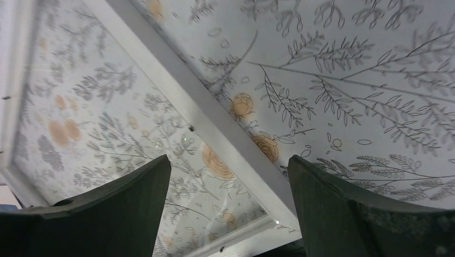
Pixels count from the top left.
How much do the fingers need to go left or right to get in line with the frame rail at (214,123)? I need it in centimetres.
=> left by 1.0
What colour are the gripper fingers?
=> The gripper fingers are black.
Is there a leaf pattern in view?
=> Yes, a leaf pattern is in view.
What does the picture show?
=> Two dark gripper fingers are near a pale frame, with a leafy floral pattern on the surfaces around it.
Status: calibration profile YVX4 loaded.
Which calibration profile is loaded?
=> The loaded calibration profile is YVX4.
